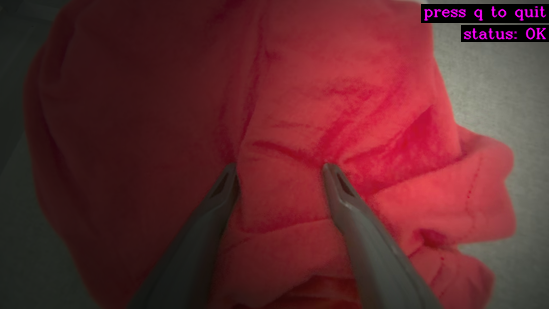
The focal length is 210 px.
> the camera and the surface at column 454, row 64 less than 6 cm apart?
no
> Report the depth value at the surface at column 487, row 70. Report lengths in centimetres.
10.7 cm
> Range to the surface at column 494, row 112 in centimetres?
10.0 cm
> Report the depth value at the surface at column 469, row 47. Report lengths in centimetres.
11.0 cm
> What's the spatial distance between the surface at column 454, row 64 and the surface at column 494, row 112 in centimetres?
3.2 cm
